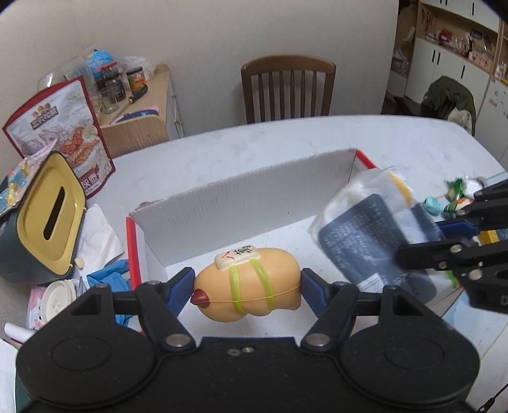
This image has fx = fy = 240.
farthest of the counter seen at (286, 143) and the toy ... the counter
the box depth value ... 28cm
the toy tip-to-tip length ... 7cm
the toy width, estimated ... 4cm
